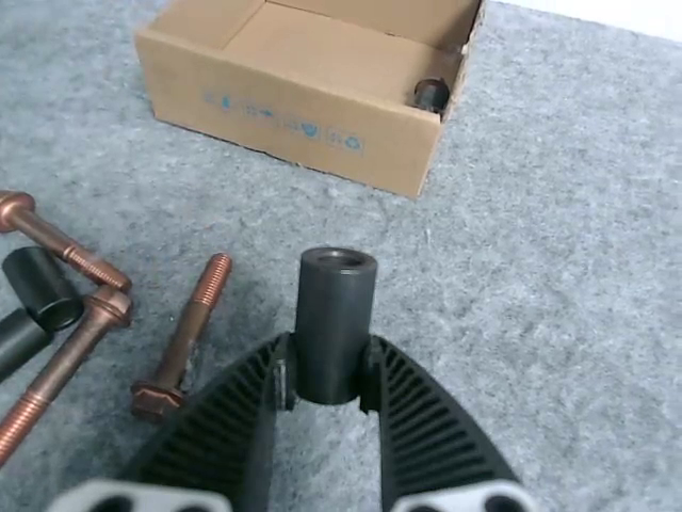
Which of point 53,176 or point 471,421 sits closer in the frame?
point 471,421

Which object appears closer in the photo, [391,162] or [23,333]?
[23,333]

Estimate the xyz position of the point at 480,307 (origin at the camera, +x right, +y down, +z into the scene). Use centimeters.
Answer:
(5.7, 2.3, 21.4)

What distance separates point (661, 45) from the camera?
1.199 ft

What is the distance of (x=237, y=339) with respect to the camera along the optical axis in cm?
19.5

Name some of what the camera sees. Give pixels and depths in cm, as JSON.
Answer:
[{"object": "sleeve", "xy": [335, 303], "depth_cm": 10.9}]

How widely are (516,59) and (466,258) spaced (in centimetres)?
18.4

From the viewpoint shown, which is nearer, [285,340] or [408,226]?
[285,340]

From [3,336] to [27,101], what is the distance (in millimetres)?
156

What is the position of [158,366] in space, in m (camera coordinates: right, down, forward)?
(-0.073, 0.041, 0.181)

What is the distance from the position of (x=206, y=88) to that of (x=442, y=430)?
201mm

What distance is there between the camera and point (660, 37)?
37.2 cm

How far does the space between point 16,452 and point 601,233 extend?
268 millimetres

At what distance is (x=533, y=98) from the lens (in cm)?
31.0

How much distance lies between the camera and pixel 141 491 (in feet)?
0.23

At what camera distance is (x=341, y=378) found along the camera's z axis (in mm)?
116

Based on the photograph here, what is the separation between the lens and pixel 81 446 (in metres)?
0.17

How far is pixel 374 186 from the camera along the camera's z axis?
248 millimetres
